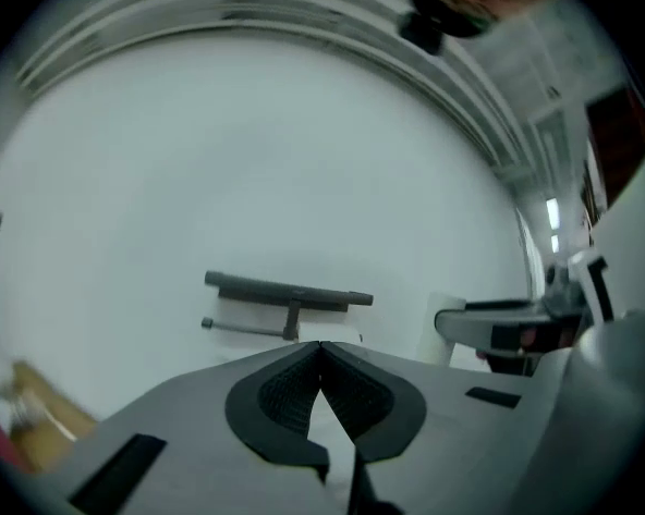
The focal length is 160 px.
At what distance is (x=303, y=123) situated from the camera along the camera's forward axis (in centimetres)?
48.3

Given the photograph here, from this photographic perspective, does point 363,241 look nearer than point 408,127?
Yes

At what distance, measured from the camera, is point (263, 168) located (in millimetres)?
401

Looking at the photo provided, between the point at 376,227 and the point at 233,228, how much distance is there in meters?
0.380

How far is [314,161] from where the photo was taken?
457mm

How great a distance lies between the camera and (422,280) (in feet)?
1.606

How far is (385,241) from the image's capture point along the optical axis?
46.6 centimetres

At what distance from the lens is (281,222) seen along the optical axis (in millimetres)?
382

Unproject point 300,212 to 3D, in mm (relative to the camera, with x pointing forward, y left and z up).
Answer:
(403, 56, 112)

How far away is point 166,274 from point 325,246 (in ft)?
1.249

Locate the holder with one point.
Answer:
(288, 295)

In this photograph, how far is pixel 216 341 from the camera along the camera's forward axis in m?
0.290

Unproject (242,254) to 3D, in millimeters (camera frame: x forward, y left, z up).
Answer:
(340, 176, 8)

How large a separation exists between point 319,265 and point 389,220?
0.903 feet

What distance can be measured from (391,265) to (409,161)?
51.3cm

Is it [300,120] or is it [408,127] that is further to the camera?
[408,127]

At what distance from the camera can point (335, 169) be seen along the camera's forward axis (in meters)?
0.474
